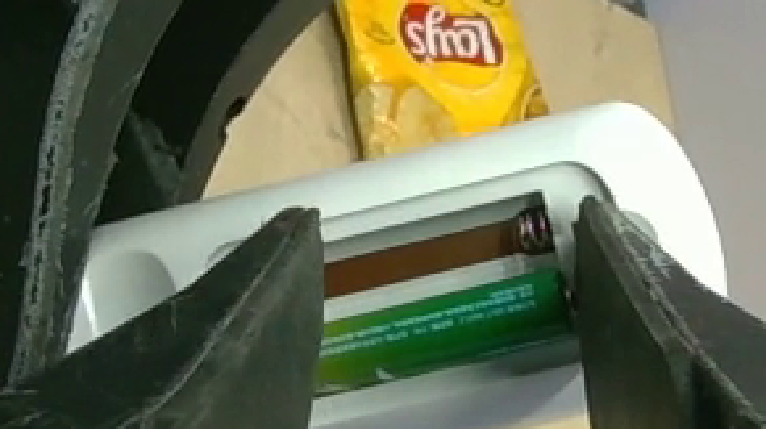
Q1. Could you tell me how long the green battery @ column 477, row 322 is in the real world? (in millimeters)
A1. Looks like 35 mm.

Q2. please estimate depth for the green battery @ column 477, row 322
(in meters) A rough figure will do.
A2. I'd say 0.14 m.

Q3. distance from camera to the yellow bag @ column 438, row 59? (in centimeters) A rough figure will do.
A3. Maybe 63 cm.

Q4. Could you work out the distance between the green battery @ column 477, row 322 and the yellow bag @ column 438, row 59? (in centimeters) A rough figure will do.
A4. Estimated: 50 cm.

